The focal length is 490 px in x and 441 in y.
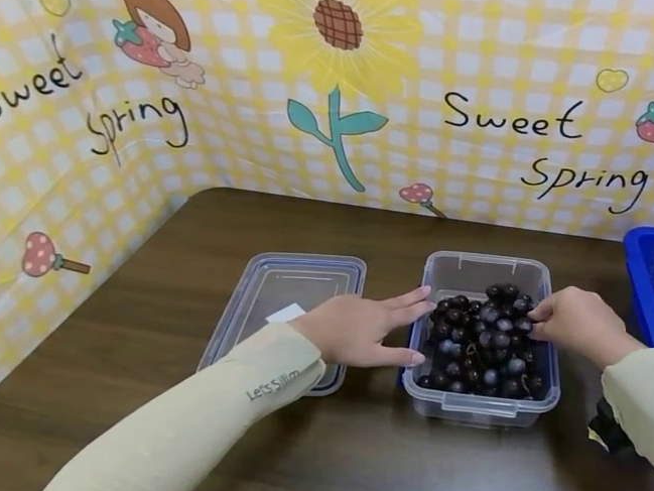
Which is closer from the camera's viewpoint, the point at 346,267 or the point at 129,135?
the point at 346,267

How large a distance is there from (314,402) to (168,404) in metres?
0.172

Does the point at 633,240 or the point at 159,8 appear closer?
the point at 633,240

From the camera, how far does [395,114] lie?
579mm

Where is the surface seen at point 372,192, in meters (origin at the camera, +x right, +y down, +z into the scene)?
(0.066, -0.085, 0.716)

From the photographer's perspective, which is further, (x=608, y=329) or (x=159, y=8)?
(x=159, y=8)

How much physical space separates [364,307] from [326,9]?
341 millimetres

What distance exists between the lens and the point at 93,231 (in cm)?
67.7

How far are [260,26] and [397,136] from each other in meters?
0.198

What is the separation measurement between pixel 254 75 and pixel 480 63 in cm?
27.1

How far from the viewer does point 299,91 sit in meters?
0.623

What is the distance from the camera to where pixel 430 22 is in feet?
1.546

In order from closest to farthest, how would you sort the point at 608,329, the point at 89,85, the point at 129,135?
the point at 608,329 → the point at 89,85 → the point at 129,135

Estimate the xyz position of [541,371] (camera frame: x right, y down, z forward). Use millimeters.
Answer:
(198, 133, 430)

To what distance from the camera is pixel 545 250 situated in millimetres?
651

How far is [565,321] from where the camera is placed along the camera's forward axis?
39.0 centimetres

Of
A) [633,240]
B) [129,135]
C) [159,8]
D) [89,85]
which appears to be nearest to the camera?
[633,240]

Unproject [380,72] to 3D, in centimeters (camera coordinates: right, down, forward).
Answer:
(5.9, -21.3, 54.7)

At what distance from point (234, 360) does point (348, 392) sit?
15.6 cm

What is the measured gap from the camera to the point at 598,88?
0.465 meters

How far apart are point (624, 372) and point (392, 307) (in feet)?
0.740

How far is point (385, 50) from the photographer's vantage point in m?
0.521

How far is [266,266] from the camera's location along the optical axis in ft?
2.139
